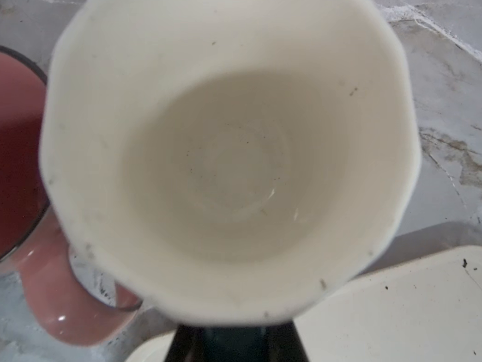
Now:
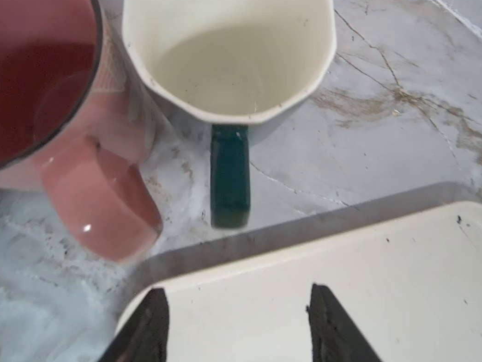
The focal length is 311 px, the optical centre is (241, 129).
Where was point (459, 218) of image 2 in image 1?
[465, 262]
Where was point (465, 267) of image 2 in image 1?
[473, 316]
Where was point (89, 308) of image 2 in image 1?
[92, 361]
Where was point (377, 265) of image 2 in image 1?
[376, 314]
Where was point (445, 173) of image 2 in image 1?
[449, 213]
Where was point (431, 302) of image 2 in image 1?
[436, 354]
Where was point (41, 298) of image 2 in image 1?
[49, 351]
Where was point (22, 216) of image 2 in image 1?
hidden
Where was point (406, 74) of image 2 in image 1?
hidden
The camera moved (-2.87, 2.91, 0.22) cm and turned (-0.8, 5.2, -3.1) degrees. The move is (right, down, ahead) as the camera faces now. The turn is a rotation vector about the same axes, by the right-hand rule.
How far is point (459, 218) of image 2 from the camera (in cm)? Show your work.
Match in image 1: (465, 262)
Lens distortion: small, but non-square pixels can throw off triangulation
Estimated depth ≈ 22.3 cm
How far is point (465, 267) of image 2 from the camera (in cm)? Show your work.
Match in image 1: (473, 316)
Lens distortion: small, but non-square pixels can throw off triangulation
Estimated depth ≈ 21.6 cm
